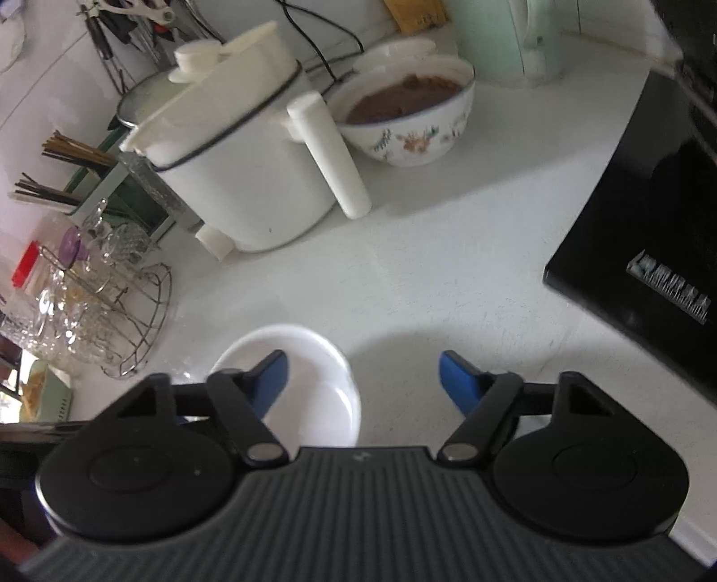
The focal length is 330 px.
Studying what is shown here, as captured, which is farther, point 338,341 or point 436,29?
point 436,29

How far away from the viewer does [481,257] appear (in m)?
0.236

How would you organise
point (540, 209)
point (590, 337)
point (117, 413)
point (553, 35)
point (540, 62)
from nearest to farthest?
point (117, 413) → point (590, 337) → point (540, 209) → point (553, 35) → point (540, 62)

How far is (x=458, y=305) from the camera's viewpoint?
222 mm

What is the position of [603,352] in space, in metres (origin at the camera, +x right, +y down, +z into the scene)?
(0.154, 0.048, 0.166)

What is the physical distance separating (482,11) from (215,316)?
0.463 metres

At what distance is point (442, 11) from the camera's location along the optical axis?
552 millimetres

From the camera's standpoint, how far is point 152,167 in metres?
0.243

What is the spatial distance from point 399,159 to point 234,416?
270 millimetres

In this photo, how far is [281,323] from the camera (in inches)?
10.56

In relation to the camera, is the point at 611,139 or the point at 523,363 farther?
the point at 611,139

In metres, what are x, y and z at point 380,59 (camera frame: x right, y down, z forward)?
(0.025, -0.300, 0.383)

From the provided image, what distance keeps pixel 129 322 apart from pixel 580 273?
485 millimetres

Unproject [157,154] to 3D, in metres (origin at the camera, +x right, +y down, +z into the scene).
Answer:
(-0.162, -0.097, 0.211)

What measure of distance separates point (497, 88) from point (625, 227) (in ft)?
0.876

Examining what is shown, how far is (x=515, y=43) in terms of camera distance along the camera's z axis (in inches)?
11.50

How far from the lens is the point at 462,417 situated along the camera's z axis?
181mm

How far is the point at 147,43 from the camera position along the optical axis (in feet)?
0.947

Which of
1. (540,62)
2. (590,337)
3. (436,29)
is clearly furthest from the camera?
(436,29)

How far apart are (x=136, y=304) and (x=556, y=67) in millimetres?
642

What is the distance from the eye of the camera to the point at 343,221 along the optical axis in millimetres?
307

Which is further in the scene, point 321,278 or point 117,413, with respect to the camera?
point 321,278

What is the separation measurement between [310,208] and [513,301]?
19.3cm
